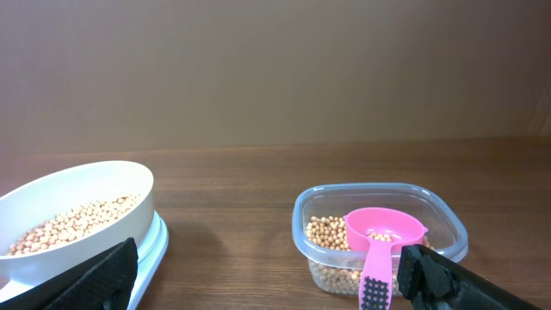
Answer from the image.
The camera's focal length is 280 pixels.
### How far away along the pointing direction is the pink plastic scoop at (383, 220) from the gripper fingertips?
I'd say 17.8 centimeters.

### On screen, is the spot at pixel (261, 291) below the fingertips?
Yes.

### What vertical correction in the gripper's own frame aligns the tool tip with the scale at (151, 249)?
You'd move 16.3 centimeters down.

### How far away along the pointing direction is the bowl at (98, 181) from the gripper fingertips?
I'd say 24.7 centimeters.

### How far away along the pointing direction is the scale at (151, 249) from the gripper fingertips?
I'd say 17.5 centimeters.

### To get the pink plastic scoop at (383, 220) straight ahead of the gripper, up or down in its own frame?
It's down in the gripper's frame.

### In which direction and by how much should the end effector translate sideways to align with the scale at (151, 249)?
It's 14.1 centimeters to the left.

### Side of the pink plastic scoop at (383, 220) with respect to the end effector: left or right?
Right, as far as I can tell.

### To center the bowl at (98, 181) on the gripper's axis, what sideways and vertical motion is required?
Shift 23.3 centimeters to the left and 11.4 centimeters down.

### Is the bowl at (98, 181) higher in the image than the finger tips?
Yes.

